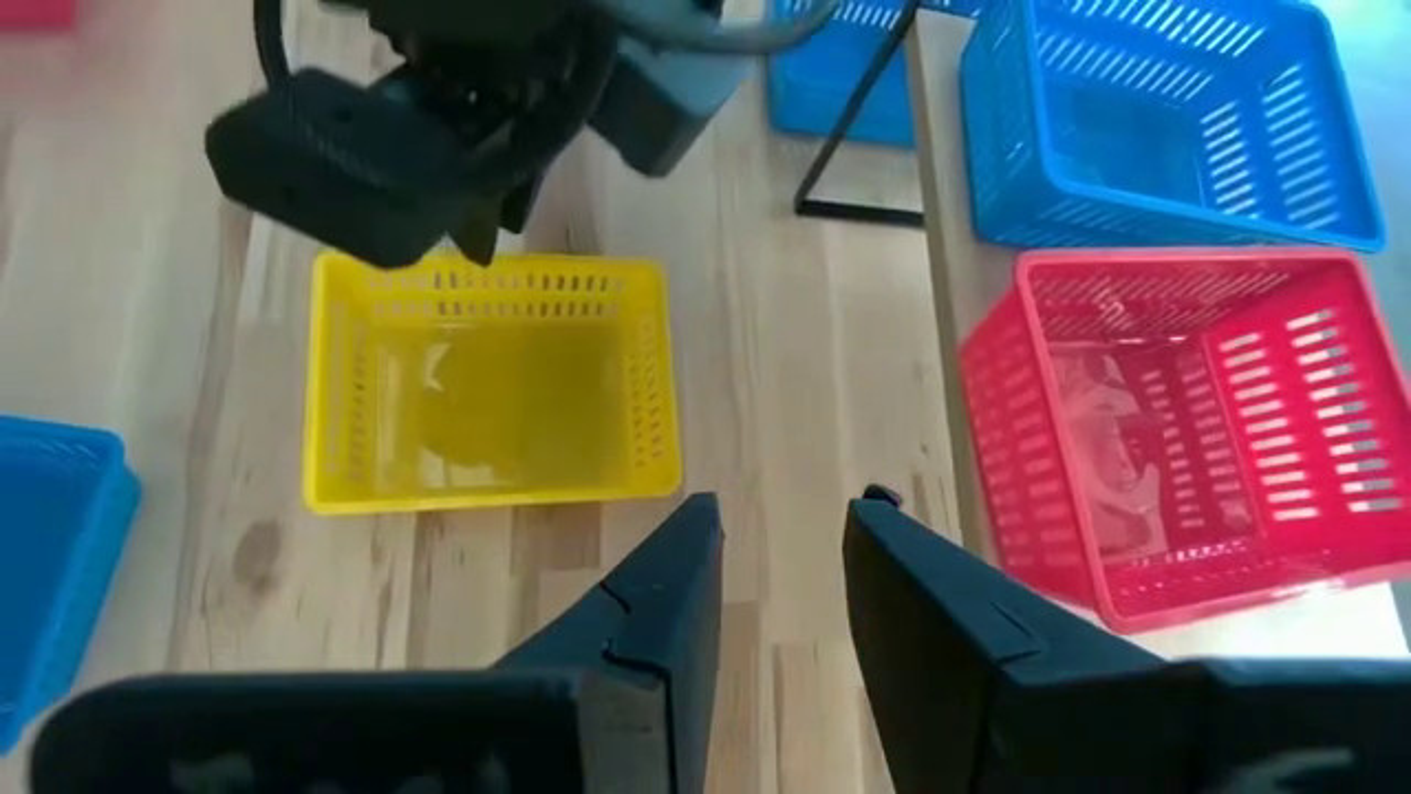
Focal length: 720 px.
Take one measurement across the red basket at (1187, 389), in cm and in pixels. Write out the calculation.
Actual span ≈ 12.4 cm
Edge pixels: (1159, 249), (1226, 609)
Span in pixels = √((1226 - 1159)² + (609 - 249)²) = 366 px
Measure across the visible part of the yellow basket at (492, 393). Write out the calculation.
Actual span ≈ 15.3 cm
Edge pixels: (309, 383), (671, 383)
Span in pixels = 671 - 309 = 362 px
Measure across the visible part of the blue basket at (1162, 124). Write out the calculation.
Actual span ≈ 15.7 cm
Edge pixels: (964, 125), (1354, 125)
Span in pixels = 1354 - 964 = 390 px
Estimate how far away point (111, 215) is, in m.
0.334
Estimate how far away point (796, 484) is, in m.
0.399
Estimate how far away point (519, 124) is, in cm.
21.2
